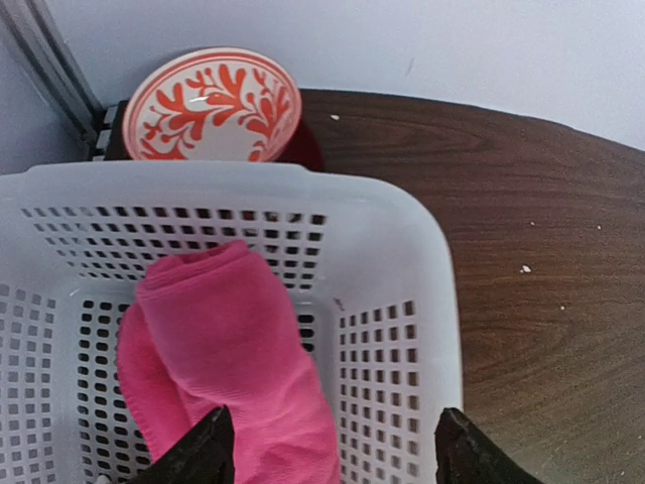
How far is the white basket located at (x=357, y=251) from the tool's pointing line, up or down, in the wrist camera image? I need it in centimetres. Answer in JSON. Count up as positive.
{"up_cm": 1.9}
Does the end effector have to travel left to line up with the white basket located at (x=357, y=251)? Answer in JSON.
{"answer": false}
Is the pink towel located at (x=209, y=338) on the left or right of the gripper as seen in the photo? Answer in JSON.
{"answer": "left"}
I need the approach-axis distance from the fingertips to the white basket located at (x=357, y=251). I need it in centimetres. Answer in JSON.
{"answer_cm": 8.7}
